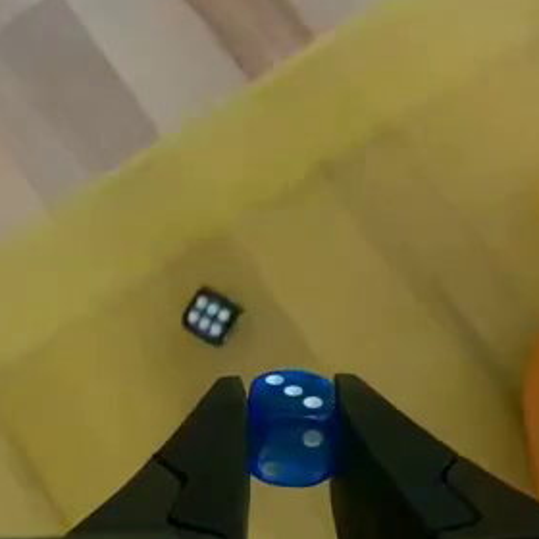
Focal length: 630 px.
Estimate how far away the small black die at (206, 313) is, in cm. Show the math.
Real span ≈ 1.4 cm
Edge pixels: (189, 303), (230, 328)
Span in the image = √((230 - 189)² + (328 - 303)²) = 48 px
Distance = focal length · real span / span in the image = 630 · 1.4 / 48 = 18.4 cm
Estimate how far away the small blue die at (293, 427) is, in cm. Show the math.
Real span ≈ 1.8 cm
Edge pixels: (293, 370), (293, 486)
Span in the image = 486 - 370 = 116 px
Distance = focal length · real span / span in the image = 630 · 1.8 / 116 = 9.8 cm
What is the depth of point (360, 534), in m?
0.086
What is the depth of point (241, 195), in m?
0.193
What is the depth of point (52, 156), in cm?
20.2
